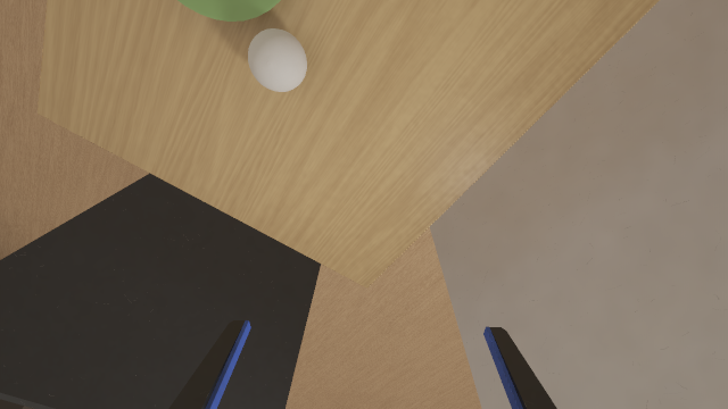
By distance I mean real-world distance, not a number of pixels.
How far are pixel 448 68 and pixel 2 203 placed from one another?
226.6cm

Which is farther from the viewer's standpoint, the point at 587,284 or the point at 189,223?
the point at 189,223

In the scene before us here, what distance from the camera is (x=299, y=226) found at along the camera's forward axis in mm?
418

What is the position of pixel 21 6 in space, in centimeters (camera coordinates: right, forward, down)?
(-123.0, 100.6, -71.2)

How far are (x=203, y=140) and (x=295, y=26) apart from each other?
180 millimetres

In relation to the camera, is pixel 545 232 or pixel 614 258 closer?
pixel 614 258

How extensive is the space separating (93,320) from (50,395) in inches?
4.21

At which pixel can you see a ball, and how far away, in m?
(276, 60), 0.257 m

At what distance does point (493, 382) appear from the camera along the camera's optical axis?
457mm

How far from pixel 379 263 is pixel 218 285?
15.74 inches

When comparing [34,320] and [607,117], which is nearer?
[34,320]

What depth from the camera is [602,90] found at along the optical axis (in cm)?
58.7

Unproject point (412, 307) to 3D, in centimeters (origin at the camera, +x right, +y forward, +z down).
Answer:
(29.7, 172.1, 63.2)

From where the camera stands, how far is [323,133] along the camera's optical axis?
34.6 centimetres

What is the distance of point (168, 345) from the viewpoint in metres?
0.491

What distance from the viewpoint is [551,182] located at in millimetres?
573

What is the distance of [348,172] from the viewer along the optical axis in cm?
37.1

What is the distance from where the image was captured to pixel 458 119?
0.332 m
